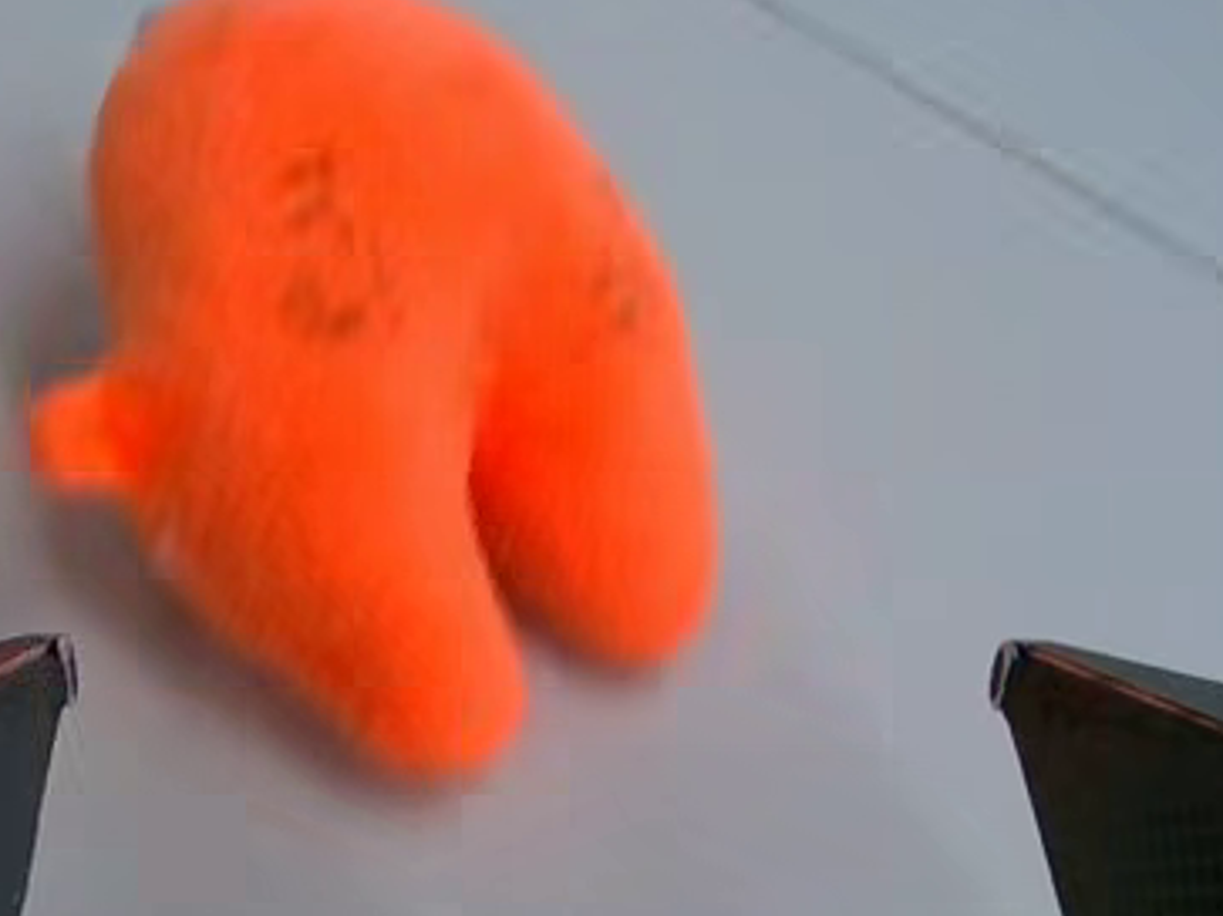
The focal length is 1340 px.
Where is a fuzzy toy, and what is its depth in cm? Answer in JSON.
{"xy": [389, 388], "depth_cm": 15.5}
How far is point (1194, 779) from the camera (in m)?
0.076
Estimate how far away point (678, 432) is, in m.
0.190
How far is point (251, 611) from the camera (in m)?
0.156
